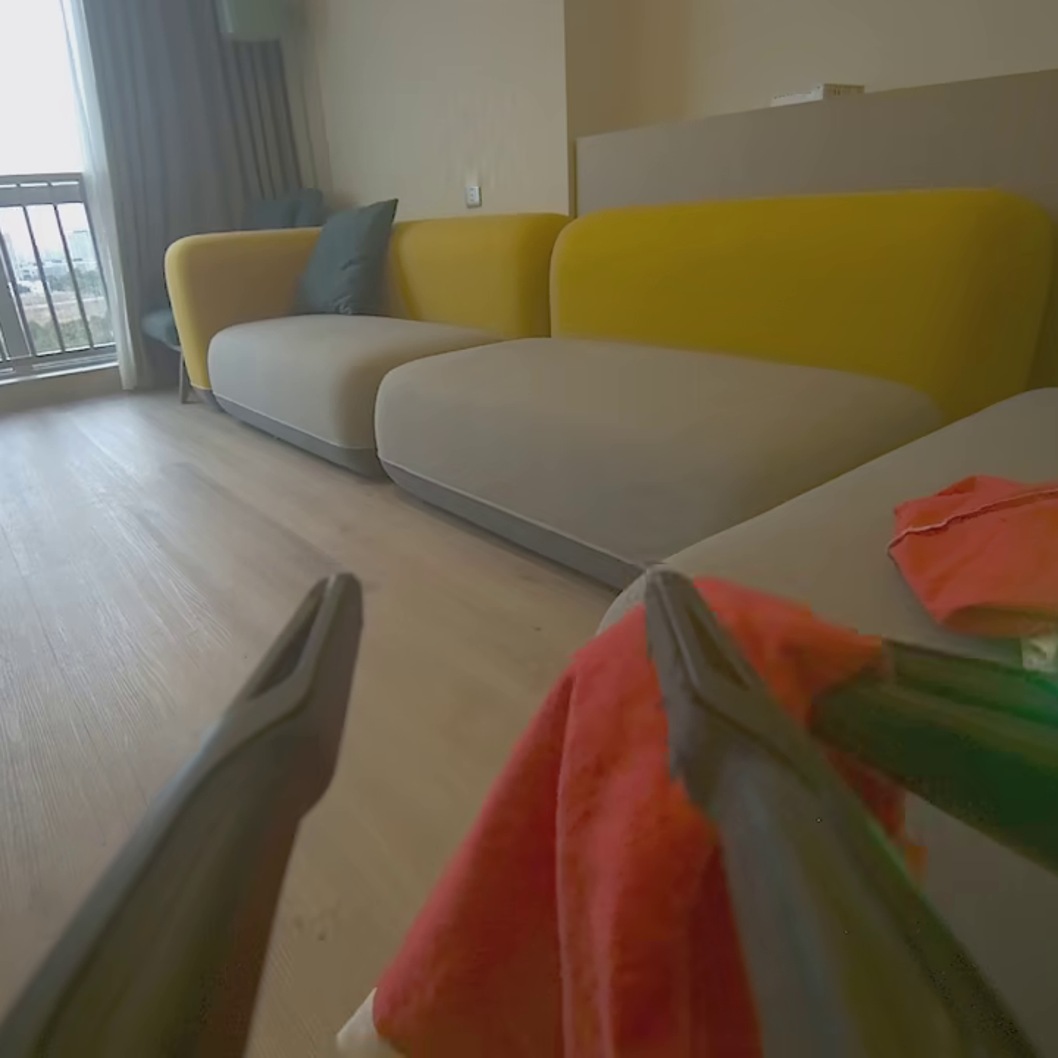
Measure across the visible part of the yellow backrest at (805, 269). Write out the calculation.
Actual size ≈ 111.6 cm
Edges: (576, 220), (1040, 319)
Apparent size = √((1040 − 576)² + (319 − 220)²) = 474 px
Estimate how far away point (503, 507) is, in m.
1.472
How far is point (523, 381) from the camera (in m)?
1.458
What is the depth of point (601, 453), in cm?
121.1
